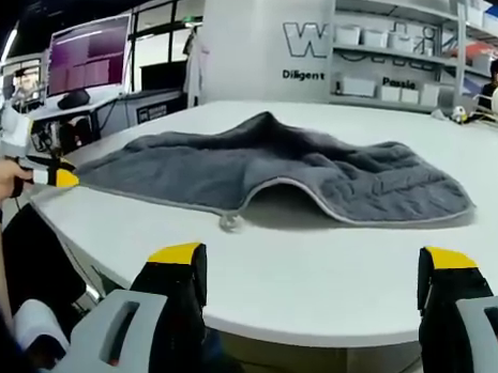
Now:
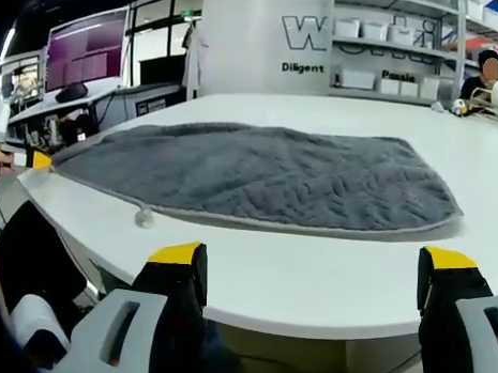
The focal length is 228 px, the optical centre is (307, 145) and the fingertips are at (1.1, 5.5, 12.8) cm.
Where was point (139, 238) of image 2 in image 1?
[145, 243]
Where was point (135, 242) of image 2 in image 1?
[140, 246]
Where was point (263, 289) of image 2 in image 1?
[264, 297]
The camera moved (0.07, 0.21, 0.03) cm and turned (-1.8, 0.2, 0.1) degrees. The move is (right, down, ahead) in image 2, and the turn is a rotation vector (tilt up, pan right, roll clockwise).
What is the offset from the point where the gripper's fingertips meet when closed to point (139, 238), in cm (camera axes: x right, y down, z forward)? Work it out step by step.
Same point in image 1: (145, 243)
Lens distortion: too large to triangulate
Depth by eye ≈ 16.1 cm
Right of the camera ≈ -16.2 cm
Down from the camera ≈ 9.0 cm
Offset = (right, down, depth) - fingertips = (-16.2, 9.0, 16.1) - (1.1, 5.5, 12.8) = (-17.3, 3.5, 3.3) cm
Between the fingers? no
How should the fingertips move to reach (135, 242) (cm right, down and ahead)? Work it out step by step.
Same point in image 1: (140, 246)
Lens distortion: too large to triangulate
Depth by eye ≈ 15.6 cm
Right of the camera ≈ -16.5 cm
Down from the camera ≈ 9.2 cm
Offset = (right, down, depth) - fingertips = (-16.5, 9.2, 15.6) - (1.1, 5.5, 12.8) = (-17.6, 3.7, 2.8) cm
Between the fingers? no
